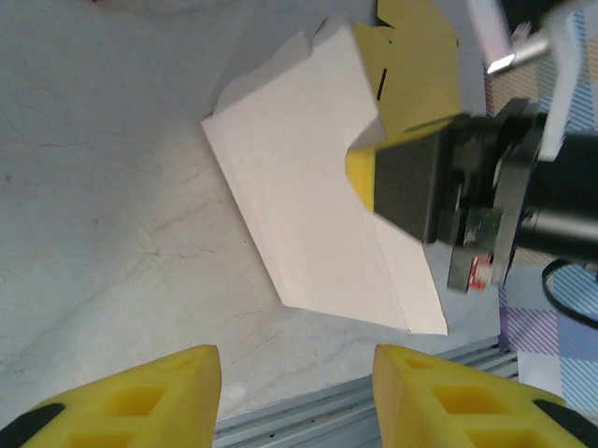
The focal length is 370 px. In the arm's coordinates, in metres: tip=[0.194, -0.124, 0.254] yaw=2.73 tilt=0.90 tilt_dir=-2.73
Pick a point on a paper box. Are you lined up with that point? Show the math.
Paper box: at (299, 205)
Where the gripper would land if it went straight down: (85, 312)
Offset right in the picture ≈ 0.118 m
Offset up in the picture ≈ 0.080 m
Picture right, in the arm's axes = (cos(yaw), sin(yaw)) = (cos(2.73), sin(2.73)) = (-0.916, 0.400)
Picture up, in the arm's axes = (-sin(yaw), cos(yaw)) = (-0.400, -0.916)
Move = offset right * picture right + offset up * picture up = 0.118 * (-0.916, 0.400) + 0.080 * (-0.400, -0.916) = (-0.140, -0.026) m
Goal = tip + move = (0.194, -0.124) + (-0.140, -0.026) = (0.054, -0.150) m
Length of the move = sqrt((-0.140)^2 + (-0.026)^2) = 0.142 m
Lined up (within 0.02 m)? 0.142 >= 0.02, so no
